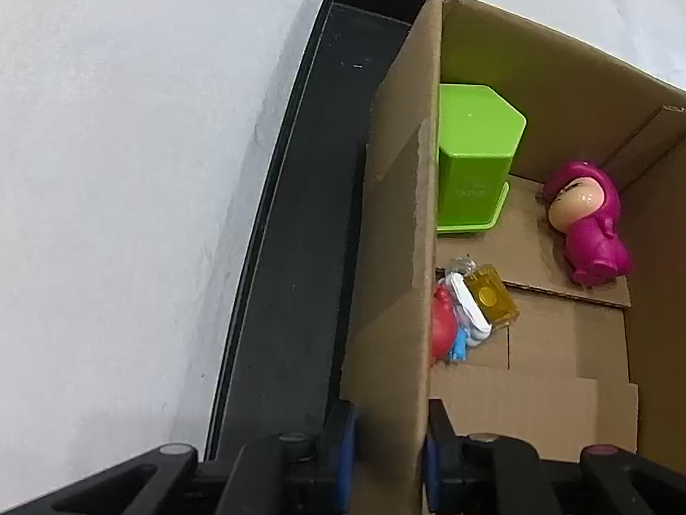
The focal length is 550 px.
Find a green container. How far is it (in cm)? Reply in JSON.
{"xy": [482, 130], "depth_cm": 21.2}
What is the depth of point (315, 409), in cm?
22.2
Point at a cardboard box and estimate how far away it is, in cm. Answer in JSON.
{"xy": [661, 361], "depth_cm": 23.6}
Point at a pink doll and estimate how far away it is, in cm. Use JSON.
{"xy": [580, 195], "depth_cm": 24.6}
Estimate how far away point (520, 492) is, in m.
0.081
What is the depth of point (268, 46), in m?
0.283
